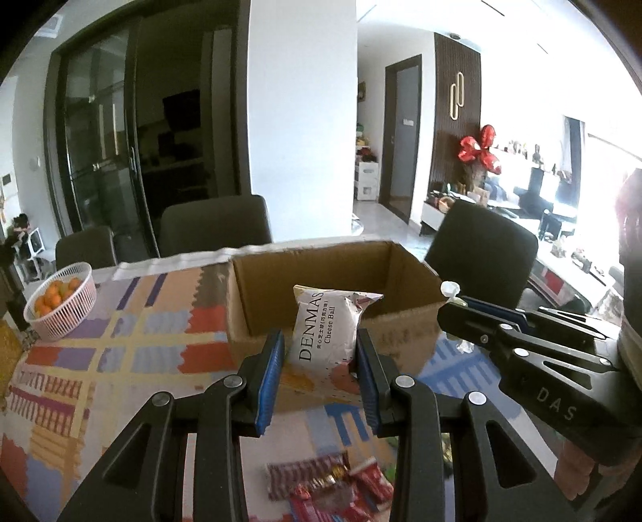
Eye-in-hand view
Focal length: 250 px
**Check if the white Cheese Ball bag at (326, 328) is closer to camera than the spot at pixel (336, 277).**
Yes.

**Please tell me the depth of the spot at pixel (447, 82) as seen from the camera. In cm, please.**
Estimated at 163.8 centimetres.

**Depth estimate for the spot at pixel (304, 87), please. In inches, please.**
Roughly 40.6 inches.

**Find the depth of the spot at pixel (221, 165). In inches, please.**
Maybe 52.7 inches.

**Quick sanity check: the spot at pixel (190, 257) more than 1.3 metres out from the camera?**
No.

